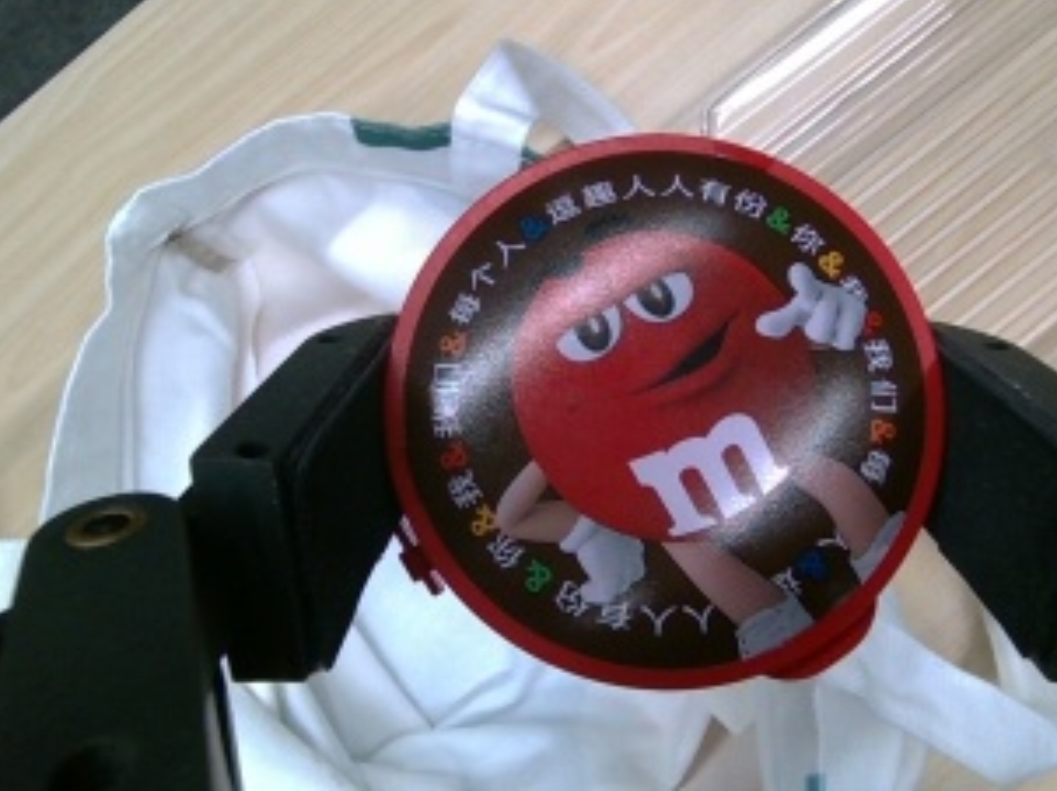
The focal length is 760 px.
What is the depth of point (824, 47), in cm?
31.3
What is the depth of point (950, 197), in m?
0.299
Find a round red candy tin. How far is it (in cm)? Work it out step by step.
Position in the image: (663, 369)
Edges: (390, 411), (939, 411)
Span in pixels = 939 - 390 = 549 px
Physical span ≈ 6.6 cm
Distance = focal length × physical span / span in pixels = 760 × 6.6 / 549 = 9.1 cm
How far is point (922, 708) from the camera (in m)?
0.197
